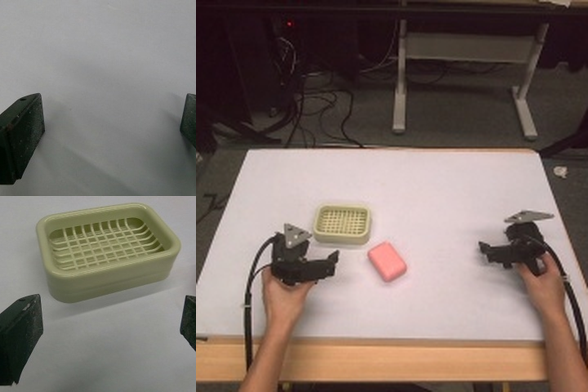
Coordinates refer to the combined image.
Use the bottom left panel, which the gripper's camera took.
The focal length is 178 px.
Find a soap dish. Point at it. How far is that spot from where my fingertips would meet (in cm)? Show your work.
Where the fingertips would meet: pixel (110, 306), depth: about 11.4 cm
Soap dish: pixel (107, 251), depth: about 16.9 cm
Forward = object depth - fingertip depth = 16.9 - 11.4 = 5.5 cm
Right of the fingertips: about 0.2 cm
Down from the fingertips: about -4.8 cm
Straight-line distance = sqrt(forward^2 + right^2 + down^2) = sqrt(5.5^2 + 0.2^2 + (-4.8)^2) = 7.3 cm
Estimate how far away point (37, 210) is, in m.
0.233
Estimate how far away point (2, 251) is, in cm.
18.9
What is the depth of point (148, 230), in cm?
18.4
